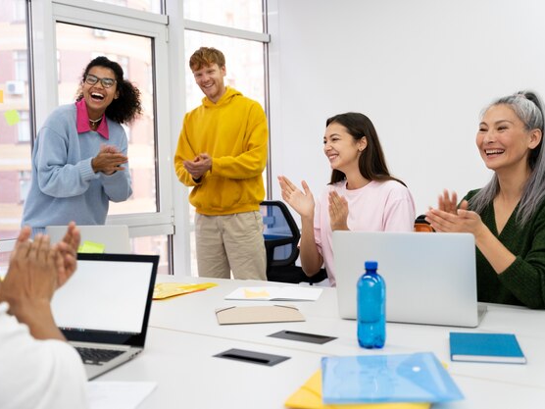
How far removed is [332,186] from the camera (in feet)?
9.53

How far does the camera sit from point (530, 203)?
206 centimetres

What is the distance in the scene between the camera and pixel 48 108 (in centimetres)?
375

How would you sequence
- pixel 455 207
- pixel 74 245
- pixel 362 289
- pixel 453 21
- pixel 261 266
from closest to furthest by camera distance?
1. pixel 74 245
2. pixel 362 289
3. pixel 455 207
4. pixel 261 266
5. pixel 453 21

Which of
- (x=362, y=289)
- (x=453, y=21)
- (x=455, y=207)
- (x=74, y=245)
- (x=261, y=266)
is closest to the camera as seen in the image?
(x=74, y=245)

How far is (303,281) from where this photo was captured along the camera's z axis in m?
4.01

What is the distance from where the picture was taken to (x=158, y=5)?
178 inches

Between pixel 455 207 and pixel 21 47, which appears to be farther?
pixel 21 47

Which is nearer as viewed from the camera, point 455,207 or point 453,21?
point 455,207

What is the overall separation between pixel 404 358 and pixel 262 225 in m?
2.31

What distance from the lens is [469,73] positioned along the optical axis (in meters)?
4.25

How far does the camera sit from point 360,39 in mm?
4759

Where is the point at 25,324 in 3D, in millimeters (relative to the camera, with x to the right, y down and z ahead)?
(-441, 214, 1111)

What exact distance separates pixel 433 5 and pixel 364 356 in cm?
359

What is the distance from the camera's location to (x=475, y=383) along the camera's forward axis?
1.31 meters

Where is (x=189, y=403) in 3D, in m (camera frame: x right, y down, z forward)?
(-0.17, 0.40, 1.25)

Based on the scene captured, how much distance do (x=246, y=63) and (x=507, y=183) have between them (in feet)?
11.2

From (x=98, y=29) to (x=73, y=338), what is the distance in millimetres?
2935

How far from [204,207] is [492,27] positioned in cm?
229

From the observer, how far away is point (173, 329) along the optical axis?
1.86 metres

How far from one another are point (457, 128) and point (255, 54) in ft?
6.27

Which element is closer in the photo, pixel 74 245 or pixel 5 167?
pixel 74 245

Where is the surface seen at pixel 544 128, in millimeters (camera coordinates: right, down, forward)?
(949, -263, 2147)
